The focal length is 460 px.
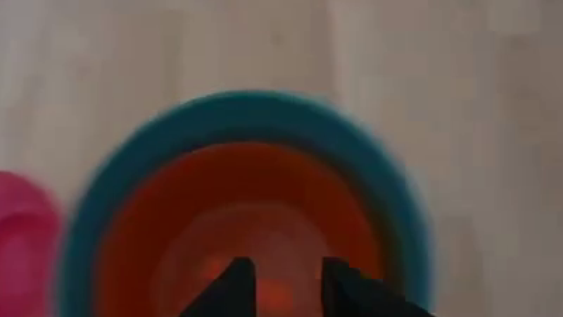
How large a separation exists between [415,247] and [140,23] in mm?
332

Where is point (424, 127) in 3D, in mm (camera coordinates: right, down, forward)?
(109, -23, 362)

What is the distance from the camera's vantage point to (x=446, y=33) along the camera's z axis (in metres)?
0.40

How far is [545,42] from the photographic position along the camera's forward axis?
392 millimetres

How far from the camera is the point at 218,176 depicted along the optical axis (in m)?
0.22

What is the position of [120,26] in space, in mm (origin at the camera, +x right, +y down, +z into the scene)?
(-148, -121, 420)

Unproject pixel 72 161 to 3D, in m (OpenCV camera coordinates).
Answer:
(-0.170, 0.002, 0.361)

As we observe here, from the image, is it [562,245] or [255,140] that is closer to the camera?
[255,140]

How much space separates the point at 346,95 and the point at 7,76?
0.30m

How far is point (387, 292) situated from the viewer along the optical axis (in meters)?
0.08

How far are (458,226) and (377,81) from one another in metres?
0.13

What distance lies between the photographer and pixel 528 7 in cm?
40.9

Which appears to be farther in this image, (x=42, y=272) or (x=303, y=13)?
(x=303, y=13)

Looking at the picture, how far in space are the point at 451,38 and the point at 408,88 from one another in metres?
0.06

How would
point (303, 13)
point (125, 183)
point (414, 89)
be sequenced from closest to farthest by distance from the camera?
point (125, 183), point (414, 89), point (303, 13)

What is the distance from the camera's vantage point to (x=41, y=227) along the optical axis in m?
0.34

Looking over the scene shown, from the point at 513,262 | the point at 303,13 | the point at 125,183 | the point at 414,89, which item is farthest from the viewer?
the point at 303,13

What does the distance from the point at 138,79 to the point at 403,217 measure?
10.88 inches

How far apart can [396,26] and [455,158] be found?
12.9cm

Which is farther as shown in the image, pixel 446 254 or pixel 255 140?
pixel 446 254

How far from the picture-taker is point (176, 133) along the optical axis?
211mm

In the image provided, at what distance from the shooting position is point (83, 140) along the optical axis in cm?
36.9

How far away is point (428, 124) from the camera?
0.36 meters
